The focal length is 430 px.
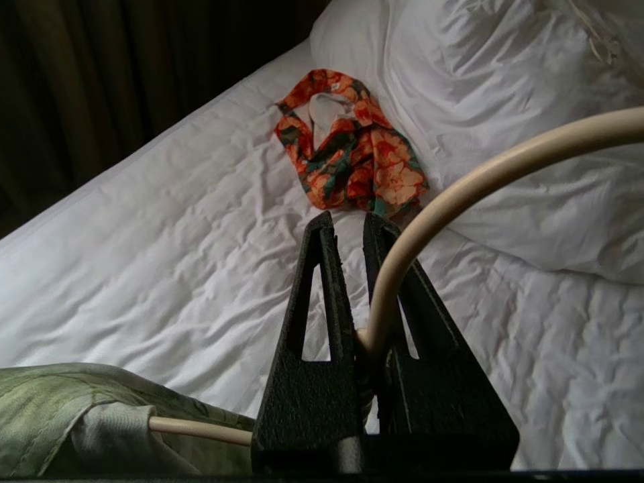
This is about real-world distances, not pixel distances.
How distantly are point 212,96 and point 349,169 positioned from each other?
4.061ft

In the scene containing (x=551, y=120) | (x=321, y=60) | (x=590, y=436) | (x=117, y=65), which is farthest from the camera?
(x=117, y=65)

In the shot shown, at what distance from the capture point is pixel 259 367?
662 mm

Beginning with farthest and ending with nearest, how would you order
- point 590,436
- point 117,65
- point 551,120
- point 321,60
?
point 117,65, point 321,60, point 551,120, point 590,436

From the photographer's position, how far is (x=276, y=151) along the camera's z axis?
0.968 meters

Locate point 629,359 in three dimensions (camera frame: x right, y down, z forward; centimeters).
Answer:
(53.5, 20.5, 75.1)

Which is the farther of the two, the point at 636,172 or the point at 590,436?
the point at 636,172

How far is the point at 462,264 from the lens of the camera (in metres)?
0.845

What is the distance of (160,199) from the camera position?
0.842 m

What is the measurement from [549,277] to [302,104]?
659 mm

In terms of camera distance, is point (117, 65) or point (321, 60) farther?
point (117, 65)

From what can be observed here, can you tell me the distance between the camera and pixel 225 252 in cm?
78.8

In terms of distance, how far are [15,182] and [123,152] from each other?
382 mm

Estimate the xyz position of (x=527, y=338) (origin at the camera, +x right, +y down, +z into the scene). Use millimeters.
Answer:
(359, 170, 757)

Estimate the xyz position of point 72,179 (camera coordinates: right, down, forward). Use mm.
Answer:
(-993, -246, 1704)

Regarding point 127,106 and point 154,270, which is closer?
point 154,270

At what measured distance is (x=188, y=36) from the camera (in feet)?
5.387

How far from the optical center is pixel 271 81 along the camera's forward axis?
1142 millimetres

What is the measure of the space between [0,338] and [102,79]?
44.42 inches

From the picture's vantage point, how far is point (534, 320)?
782mm

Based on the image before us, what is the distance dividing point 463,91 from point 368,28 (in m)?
0.336

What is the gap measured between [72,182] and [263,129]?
43.66 inches

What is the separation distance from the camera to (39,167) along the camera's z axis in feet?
5.218
